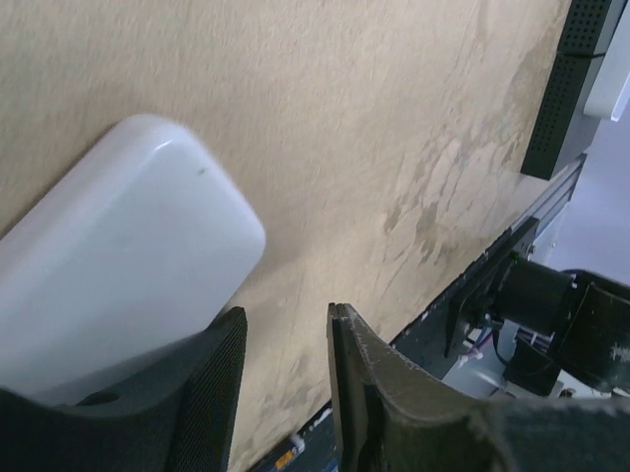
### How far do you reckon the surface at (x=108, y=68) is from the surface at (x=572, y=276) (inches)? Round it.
Going straight from the surface at (x=108, y=68) to the surface at (x=572, y=276) covers 16 in.

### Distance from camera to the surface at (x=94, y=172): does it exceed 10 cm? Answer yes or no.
no

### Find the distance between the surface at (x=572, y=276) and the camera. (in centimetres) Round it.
The surface at (x=572, y=276) appears at a camera distance of 38 cm.

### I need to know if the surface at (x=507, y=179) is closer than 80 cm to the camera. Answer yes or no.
yes

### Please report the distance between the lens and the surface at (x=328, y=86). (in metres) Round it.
The camera sees the surface at (x=328, y=86) at a depth of 0.15 m.

